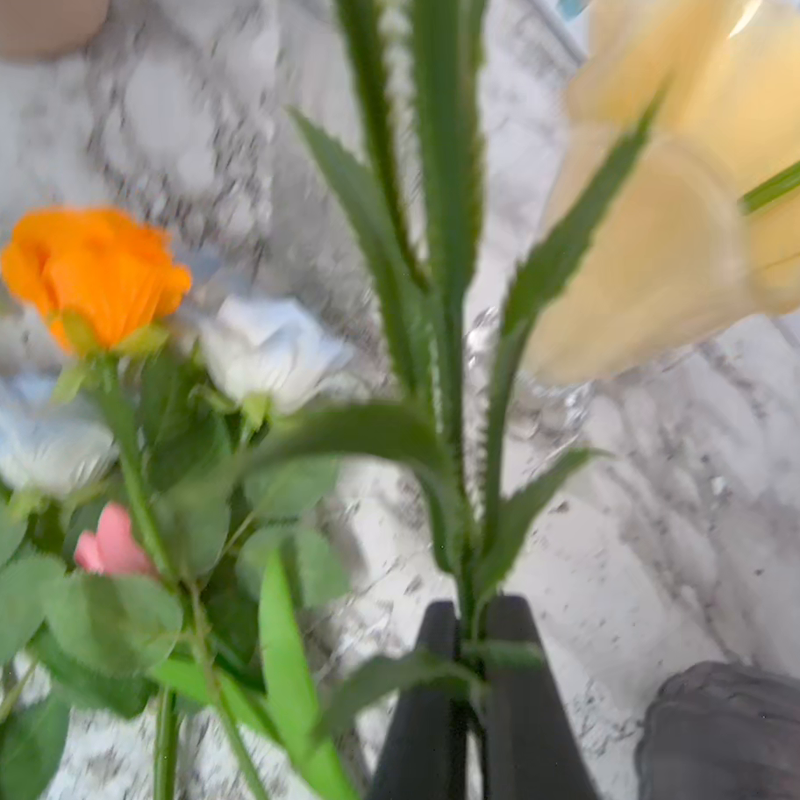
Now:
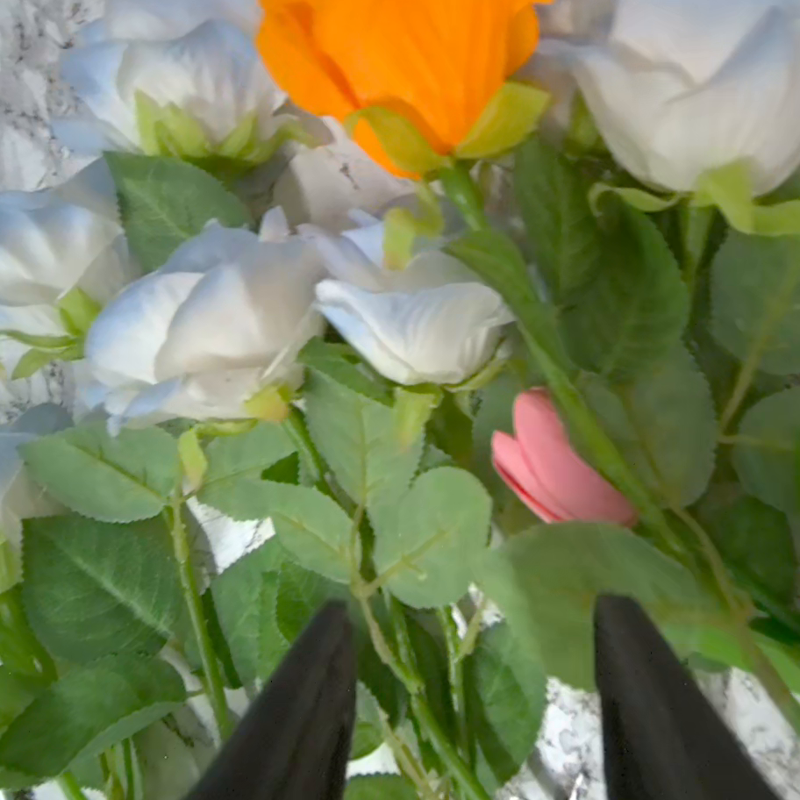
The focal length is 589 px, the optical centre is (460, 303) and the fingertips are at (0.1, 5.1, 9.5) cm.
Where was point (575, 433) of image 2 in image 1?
[139, 533]
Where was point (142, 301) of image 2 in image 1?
out of view
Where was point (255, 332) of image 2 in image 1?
out of view
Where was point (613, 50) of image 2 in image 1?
[216, 322]
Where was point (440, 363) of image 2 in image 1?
[55, 477]
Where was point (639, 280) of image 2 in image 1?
[207, 449]
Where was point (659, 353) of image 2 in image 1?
[205, 492]
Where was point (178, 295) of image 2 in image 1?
out of view
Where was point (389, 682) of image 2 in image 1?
out of view
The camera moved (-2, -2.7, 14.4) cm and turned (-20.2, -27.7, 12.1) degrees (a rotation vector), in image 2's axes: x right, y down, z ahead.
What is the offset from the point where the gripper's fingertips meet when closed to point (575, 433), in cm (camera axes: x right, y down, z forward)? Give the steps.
Match in image 1: (139, 533)
Lens distortion: small, but non-square pixels can throw off triangulation
Depth by eye: about 14.1 cm
Right of the camera: about 2.8 cm
Down from the camera: about 2.9 cm
Offset = (right, down, depth) - fingertips = (2.8, 2.9, 14.1) - (0.1, 5.1, 9.5) = (2.7, -2.2, 4.6) cm
If I closed now, would that point be between the fingertips? no
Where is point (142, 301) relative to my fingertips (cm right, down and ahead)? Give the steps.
Match in image 1: out of view, so can't triangulate
Depth by eye: about 16.1 cm
Right of the camera = (x - centre x) * depth / focal length = (142 - 460) * 16.1 / 589 = -8.7 cm
Down from the camera = (y - centre y) * depth / focal length = (301 - 303) * 16.1 / 589 = -0.1 cm
Offset = (right, down, depth) - fingertips = (-8.7, -0.1, 16.1) - (0.1, 5.1, 9.5) = (-8.8, -5.2, 6.6) cm
If I closed now, would that point be between the fingertips? no
